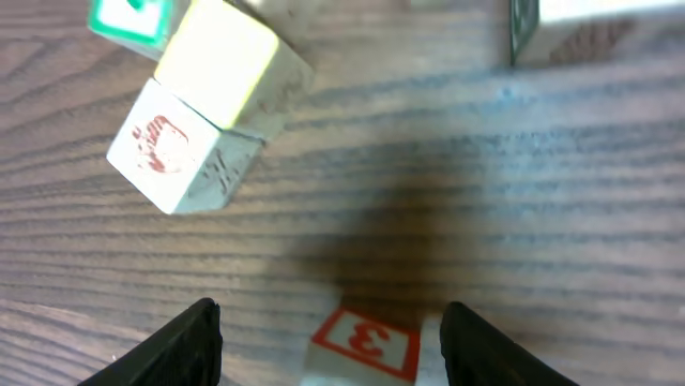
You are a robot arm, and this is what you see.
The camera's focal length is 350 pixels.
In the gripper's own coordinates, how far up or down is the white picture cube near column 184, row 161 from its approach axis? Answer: Up: 1.4 in
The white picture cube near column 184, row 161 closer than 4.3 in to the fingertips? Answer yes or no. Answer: Yes
